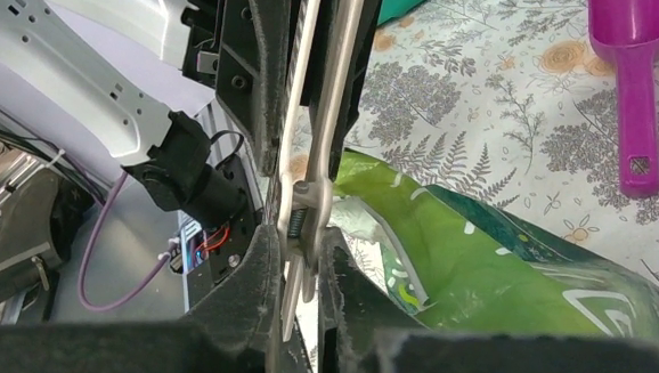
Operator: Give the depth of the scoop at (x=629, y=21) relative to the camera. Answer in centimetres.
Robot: 40.3 cm
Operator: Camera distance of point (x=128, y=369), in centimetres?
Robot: 3.2 cm
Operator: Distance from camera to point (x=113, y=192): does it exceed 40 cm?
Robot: yes
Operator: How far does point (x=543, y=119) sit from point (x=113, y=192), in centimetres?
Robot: 64.3 cm
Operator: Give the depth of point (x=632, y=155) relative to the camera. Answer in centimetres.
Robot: 33.8 cm
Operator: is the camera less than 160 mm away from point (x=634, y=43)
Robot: no
